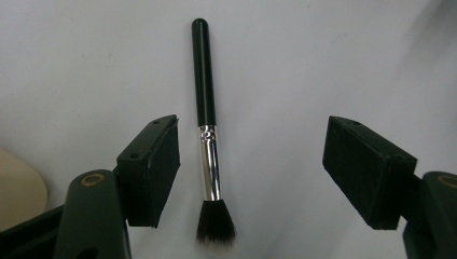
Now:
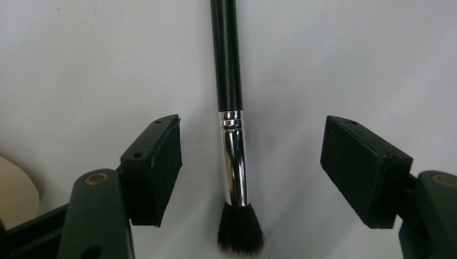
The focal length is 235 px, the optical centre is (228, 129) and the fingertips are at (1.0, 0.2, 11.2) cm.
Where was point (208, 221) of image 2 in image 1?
[189, 222]
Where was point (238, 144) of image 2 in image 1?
[213, 152]
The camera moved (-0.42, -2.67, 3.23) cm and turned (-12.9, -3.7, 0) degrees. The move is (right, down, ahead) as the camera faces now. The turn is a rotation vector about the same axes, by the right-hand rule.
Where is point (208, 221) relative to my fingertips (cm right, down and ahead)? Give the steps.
Match in image 1: (189, 222)
Lens distortion: small
Without the rotation = (189, 222) rotated by (12.9, 3.7, 0) degrees = (206, 164)
Shift in y = 164 - 221 = -57 px
Pixels from centre = 164 - 129 = 35 px
Depth = (focal length · move down - pixels from centre · move ahead) / shift = (235 · (-2.67) - 35 · 3.23) / (-57) = (-627.45 - 113.05) / (-57) = -740.5 / (-57) = 13.0 cm
Right of the camera = (x - centre x) · depth / focal length = (208 - 228) · 13.0 / 235 = -1.1 cm
Down from the camera = (y - centre y) · depth / focal length = (221 - 129) · 13.0 / 235 = 5.1 cm
From the fingertips = (right, down, depth) - fingertips = (-1.1, 5.1, 13.0) - (1.0, 0.2, 11.2) = (-2.1, 4.9, 1.8) cm
Would closing now pinch that exact spot? no
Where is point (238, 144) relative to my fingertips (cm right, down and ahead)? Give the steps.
Match in image 1: (213, 152)
Lens distortion: small
Without the rotation = (213, 152) rotated by (12.9, 3.7, 0) degrees = (228, 99)
Shift in y = 99 - 144 = -45 px
Pixels from centre = 99 - 129 = -30 px
Depth = (focal length · move down - pixels from centre · move ahead) / shift = (235 · (-2.67) - (-30) · 3.23) / (-45) = (-627.45 - (-96.9)) / (-45) = -530.55 / (-45) = 11.8 cm
Right of the camera = (x - centre x) · depth / focal length = (238 - 228) · 11.8 / 235 = 0.5 cm
Down from the camera = (y - centre y) · depth / focal length = (144 - 129) · 11.8 / 235 = 0.8 cm
From the fingertips = (right, down, depth) - fingertips = (0.5, 0.8, 11.8) - (1.0, 0.2, 11.2) = (-0.5, 0.6, 0.6) cm
Would closing now pinch that exact spot? yes
